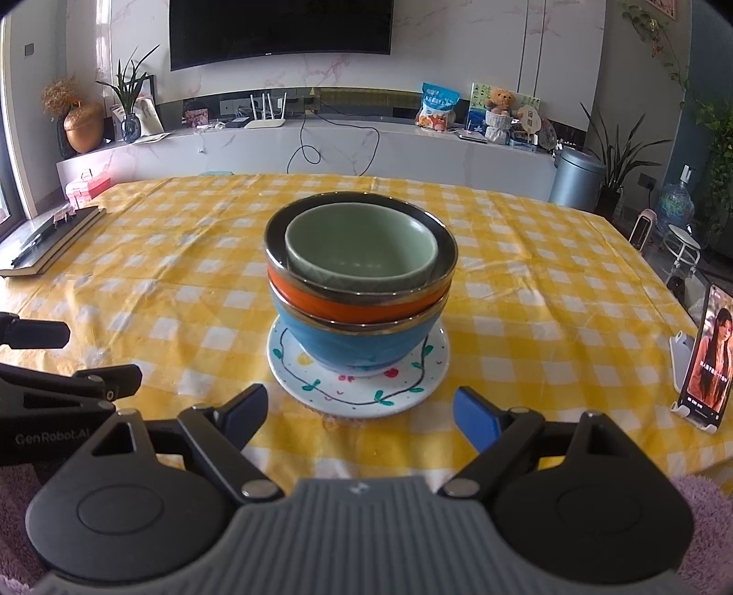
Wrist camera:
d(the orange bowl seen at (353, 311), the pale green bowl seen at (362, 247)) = 0.067 m.
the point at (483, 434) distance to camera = 0.100 m.
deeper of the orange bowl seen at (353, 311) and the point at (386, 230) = The point at (386, 230).
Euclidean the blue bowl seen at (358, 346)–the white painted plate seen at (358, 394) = 0.043 m.
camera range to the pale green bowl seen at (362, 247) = 0.237 m.
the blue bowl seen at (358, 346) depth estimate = 0.204 m.
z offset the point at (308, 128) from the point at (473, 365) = 1.195 m.
